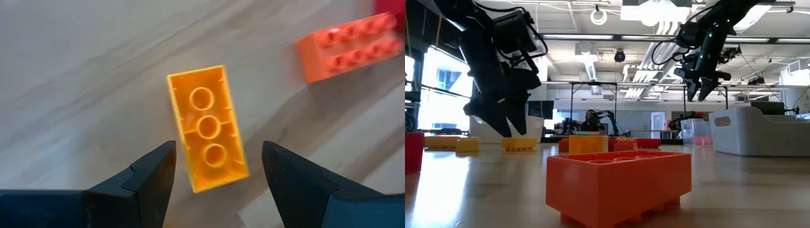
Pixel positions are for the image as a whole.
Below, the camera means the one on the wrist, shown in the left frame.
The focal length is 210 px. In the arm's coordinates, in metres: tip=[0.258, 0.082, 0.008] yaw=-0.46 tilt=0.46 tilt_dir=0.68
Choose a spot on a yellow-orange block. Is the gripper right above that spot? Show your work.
Yellow-orange block: pixel (208, 129)
Where the gripper would land: (220, 150)
Error right in the picture ≈ -0.006 m
Error up in the picture ≈ 0.012 m
Picture right, in the arm's axes = (cos(yaw), sin(yaw)) = (cos(-0.46), sin(-0.46)) = (0.896, -0.444)
Picture up, in the arm's axes = (-sin(yaw), cos(yaw)) = (0.444, 0.896)
Move = error right · picture right + error up · picture up = -0.006 · (0.896, -0.444) + 0.012 · (0.444, 0.896) = (0.000, 0.013) m
New position = tip + move = (0.258, 0.082) + (0.000, 0.013) = (0.258, 0.095) m
Distance to move = √(0.000² + 0.013²) = 0.013 m
Lined up (within 0.02 m)? 0.013 < 0.02, so yes
